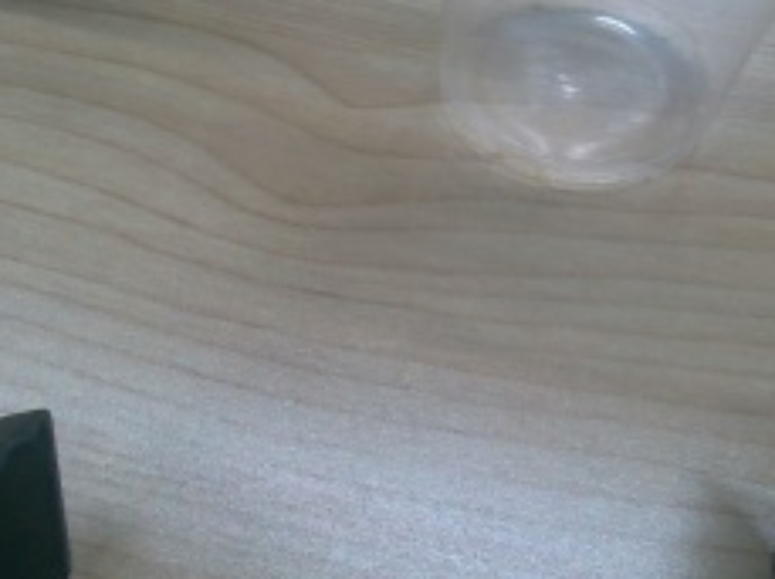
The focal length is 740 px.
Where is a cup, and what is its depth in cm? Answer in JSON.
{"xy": [587, 69], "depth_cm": 13.8}
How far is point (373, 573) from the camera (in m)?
0.098
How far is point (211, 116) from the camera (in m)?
0.135
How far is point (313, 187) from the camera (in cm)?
12.7
